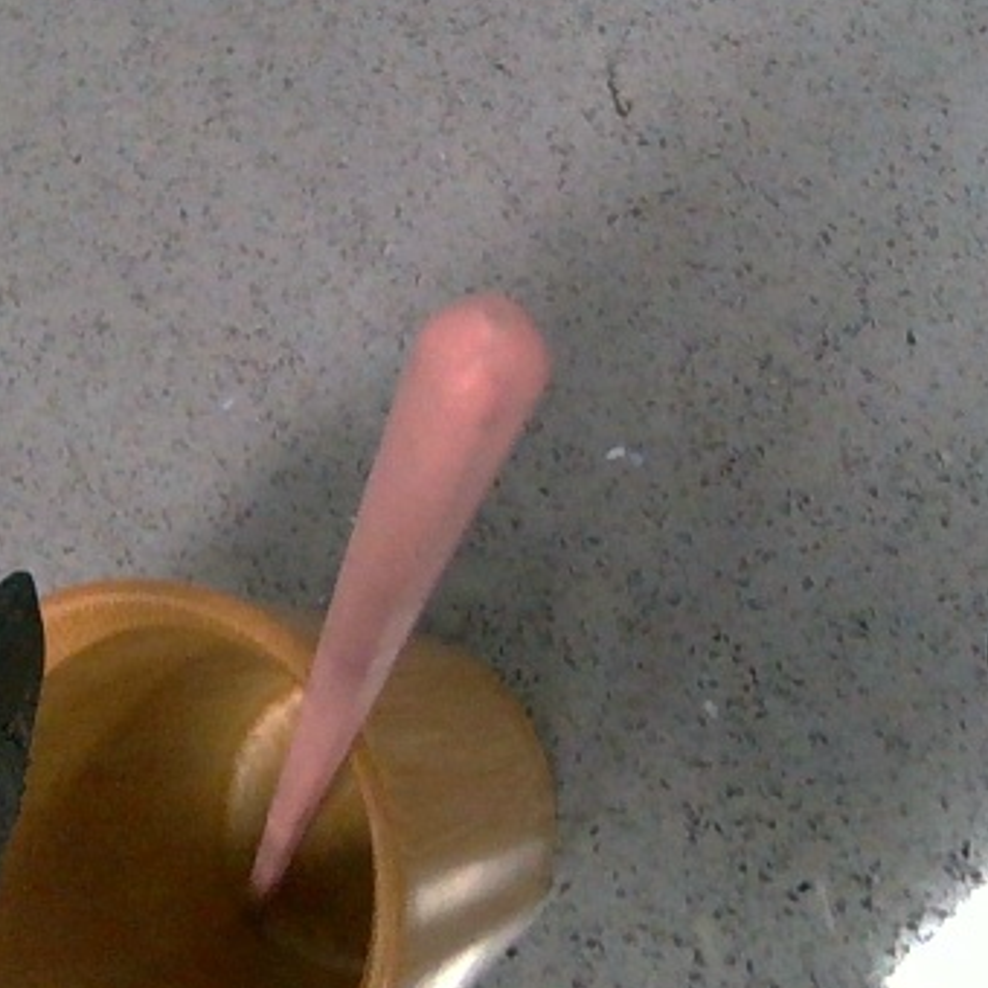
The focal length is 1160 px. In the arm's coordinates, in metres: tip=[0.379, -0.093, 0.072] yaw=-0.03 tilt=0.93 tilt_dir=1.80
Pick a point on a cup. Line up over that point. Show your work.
Cup: pixel (146, 716)
Going straight down, the gripper lands at: (487, 604)
Error right in the picture ≈ -0.088 m
Error up in the picture ≈ -0.005 m
Picture right, in the arm's axes = (cos(yaw), sin(yaw)) = (cos(-0.03), sin(-0.03)) = (1.000, -0.030)
Picture up, in the arm's axes = (-sin(yaw), cos(yaw)) = (0.030, 1.000)
Move = error right · picture right + error up · picture up = -0.088 · (1.000, -0.030) + (-0.005) · (0.030, 1.000) = (-0.088, -0.002) m
New position = tip + move = (0.379, -0.093) + (-0.088, -0.002) = (0.291, -0.095) m
Distance to move = √((-0.088)² + (-0.002)²) = 0.088 m
Lined up already (within 0.02 m)? 0.088 ≥ 0.02, so no
